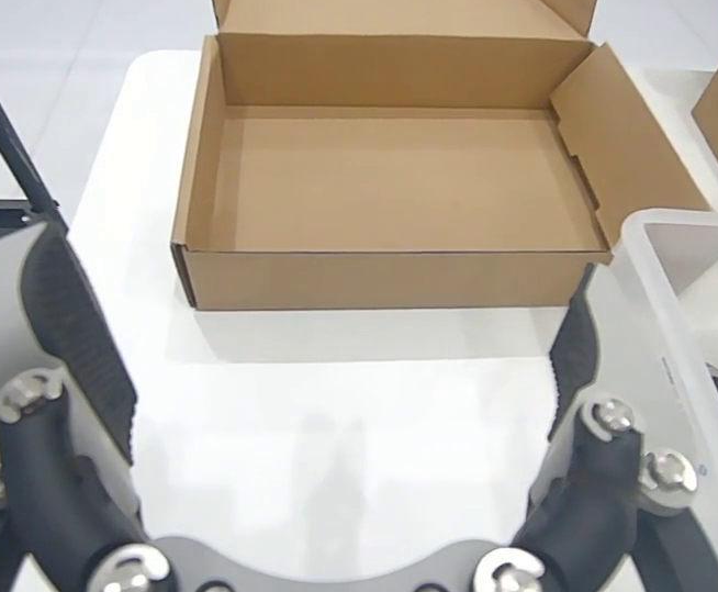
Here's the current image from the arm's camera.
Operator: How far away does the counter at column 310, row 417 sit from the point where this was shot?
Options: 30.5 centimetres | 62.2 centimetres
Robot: 30.5 centimetres
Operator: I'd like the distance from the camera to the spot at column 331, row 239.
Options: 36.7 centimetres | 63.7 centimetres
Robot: 36.7 centimetres
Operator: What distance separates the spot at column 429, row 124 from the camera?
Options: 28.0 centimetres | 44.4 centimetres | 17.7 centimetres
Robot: 44.4 centimetres
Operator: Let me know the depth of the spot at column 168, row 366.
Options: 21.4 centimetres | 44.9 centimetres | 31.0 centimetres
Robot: 31.0 centimetres
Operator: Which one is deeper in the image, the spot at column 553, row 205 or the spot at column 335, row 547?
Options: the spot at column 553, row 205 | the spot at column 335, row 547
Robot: the spot at column 553, row 205
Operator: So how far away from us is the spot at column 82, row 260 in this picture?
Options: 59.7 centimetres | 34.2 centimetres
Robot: 34.2 centimetres
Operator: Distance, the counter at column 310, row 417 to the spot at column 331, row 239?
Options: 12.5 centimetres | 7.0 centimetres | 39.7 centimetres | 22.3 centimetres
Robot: 12.5 centimetres
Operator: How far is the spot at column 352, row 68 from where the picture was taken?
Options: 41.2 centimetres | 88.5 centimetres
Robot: 41.2 centimetres
